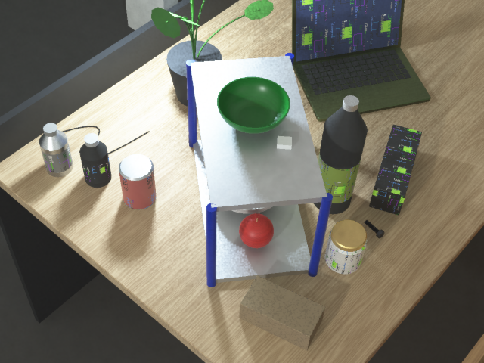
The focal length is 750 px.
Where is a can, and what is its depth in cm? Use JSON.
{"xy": [138, 181], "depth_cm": 157.8}
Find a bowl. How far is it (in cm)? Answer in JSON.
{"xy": [253, 104], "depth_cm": 150.4}
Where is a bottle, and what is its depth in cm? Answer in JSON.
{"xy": [55, 151], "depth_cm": 164.2}
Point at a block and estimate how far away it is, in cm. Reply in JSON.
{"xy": [284, 142], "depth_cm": 143.2}
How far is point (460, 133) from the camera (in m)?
1.836
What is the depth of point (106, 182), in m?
1.693
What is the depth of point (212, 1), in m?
2.035
